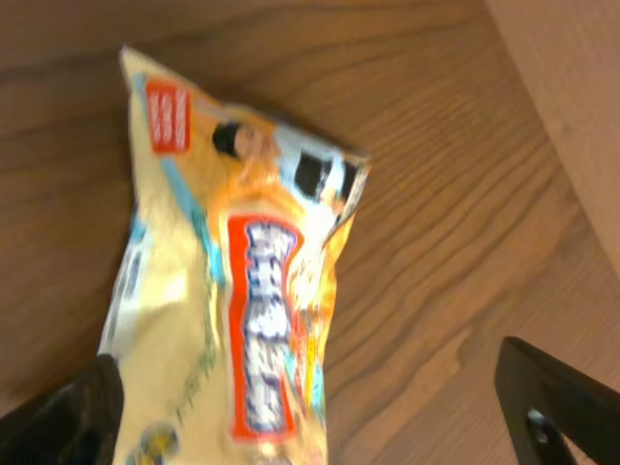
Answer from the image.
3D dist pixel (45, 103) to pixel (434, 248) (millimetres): 230
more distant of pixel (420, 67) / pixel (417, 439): pixel (420, 67)
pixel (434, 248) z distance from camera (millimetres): 273
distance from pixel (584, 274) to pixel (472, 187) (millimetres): 131
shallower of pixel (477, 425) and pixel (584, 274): pixel (477, 425)
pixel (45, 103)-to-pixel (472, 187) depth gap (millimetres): 110
